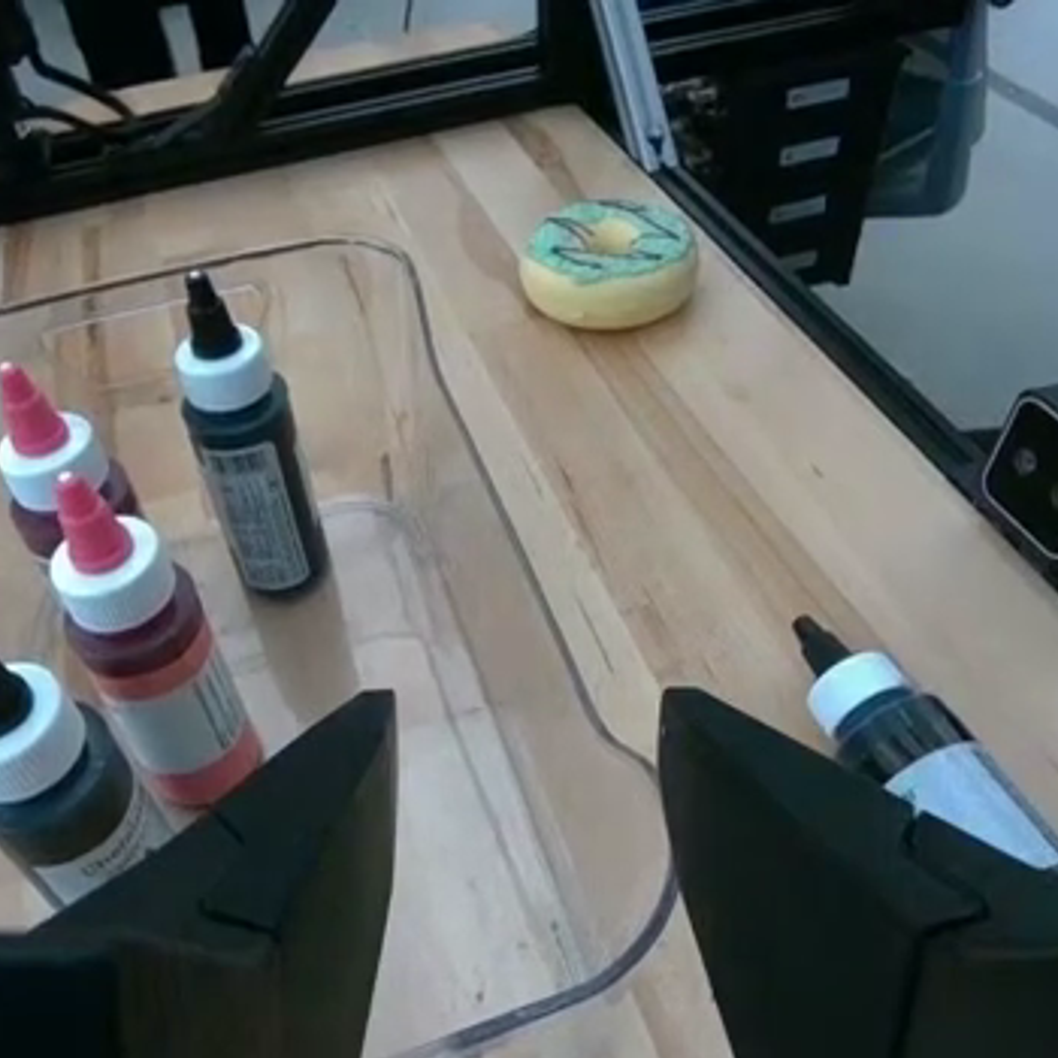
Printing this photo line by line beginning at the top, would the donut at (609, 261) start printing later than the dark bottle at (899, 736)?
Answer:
no
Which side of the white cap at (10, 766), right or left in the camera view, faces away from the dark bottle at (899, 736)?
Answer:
left
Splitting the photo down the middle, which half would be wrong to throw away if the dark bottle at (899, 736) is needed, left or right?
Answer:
right
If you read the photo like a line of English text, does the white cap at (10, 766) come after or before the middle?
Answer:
before
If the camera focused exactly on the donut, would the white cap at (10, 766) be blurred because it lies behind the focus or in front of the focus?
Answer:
in front of the focus
